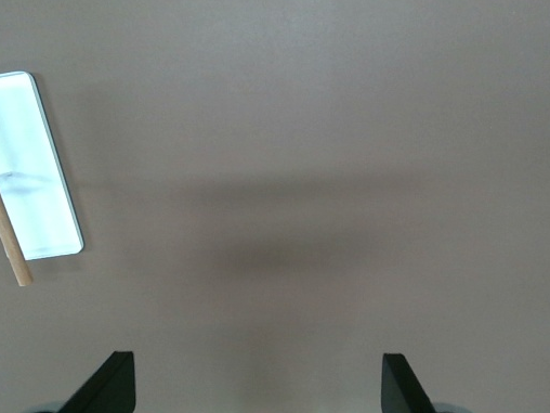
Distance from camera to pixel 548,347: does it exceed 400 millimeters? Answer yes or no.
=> Yes
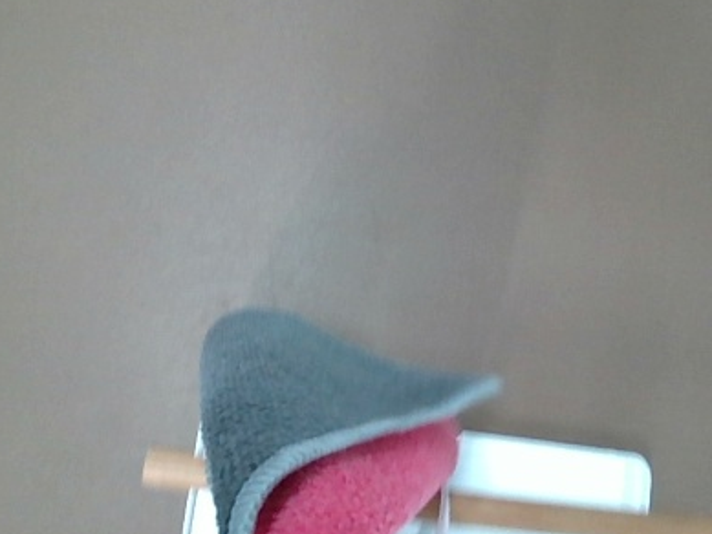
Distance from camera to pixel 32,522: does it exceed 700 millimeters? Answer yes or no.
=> No
